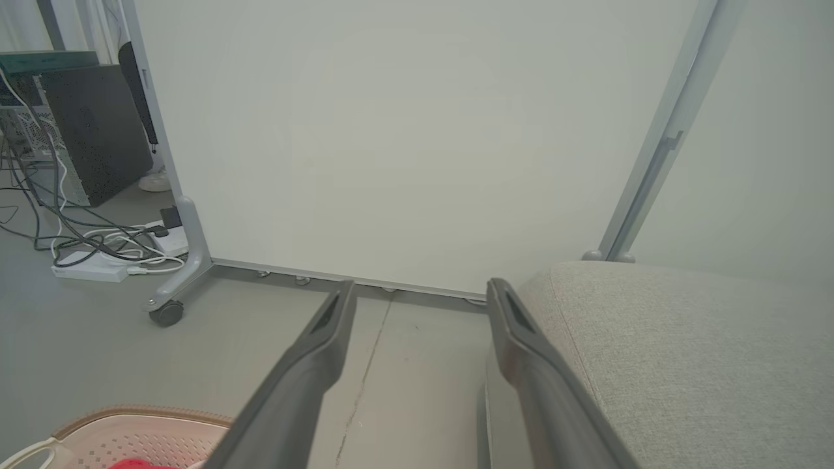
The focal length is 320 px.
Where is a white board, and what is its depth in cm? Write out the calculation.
Pixel: (406, 135)
Opposite edges: (170, 146), (640, 146)
Size in pixels = 640 − 170 = 470 px
True size ≈ 92.4 cm
Distance from the camera = focal length × true size ÷ size in pixels = 320 × 92.4 ÷ 470 = 62.9 cm
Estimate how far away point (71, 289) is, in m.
0.76
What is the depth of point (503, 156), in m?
0.62
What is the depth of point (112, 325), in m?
0.68
